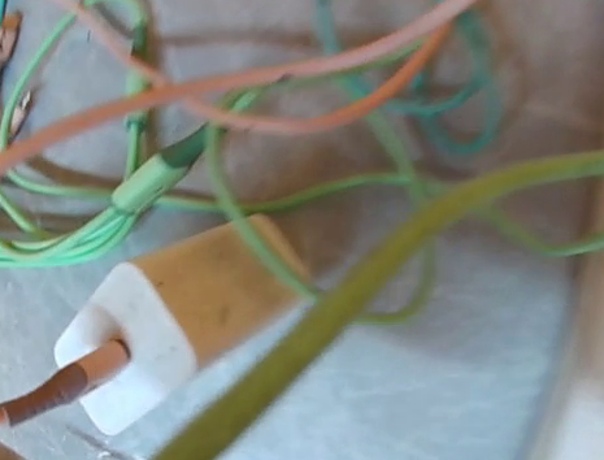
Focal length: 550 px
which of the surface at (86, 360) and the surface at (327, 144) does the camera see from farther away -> surface at (327, 144)
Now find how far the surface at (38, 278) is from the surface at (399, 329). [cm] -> 14.2
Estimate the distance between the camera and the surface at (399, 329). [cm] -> 18.0
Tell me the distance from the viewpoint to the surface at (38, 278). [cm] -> 20.4
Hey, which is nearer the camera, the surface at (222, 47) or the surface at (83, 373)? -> surface at (83, 373)
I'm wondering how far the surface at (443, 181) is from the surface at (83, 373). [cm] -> 12.5
